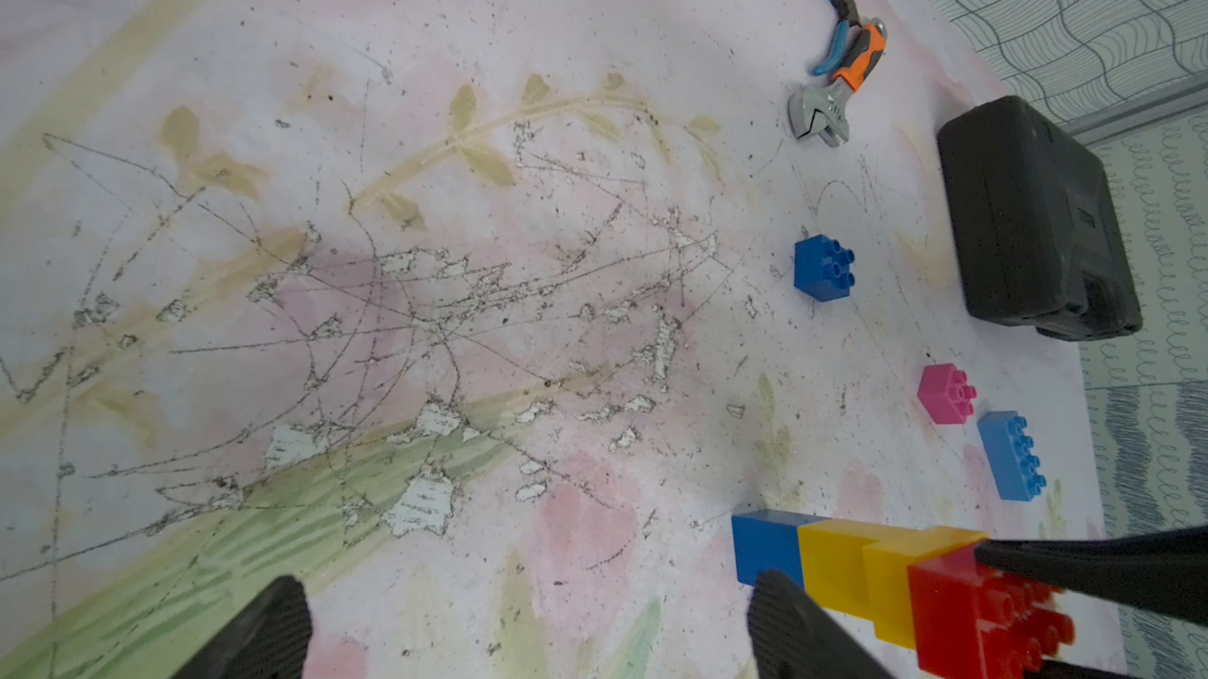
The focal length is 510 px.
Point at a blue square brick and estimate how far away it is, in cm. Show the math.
Pixel: (824, 278)
Opposite edges: (824, 235), (824, 300)
Size in pixels = 300 − 235 = 65 px
Physical size ≈ 4.1 cm
Distance from the camera = focal length × physical size ÷ size in pixels = 510 × 4.1 ÷ 65 = 32.2 cm
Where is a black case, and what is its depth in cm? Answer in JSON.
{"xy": [1032, 209], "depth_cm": 43.6}
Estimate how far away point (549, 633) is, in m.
0.214
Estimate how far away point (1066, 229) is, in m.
0.450
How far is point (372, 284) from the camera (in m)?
0.204
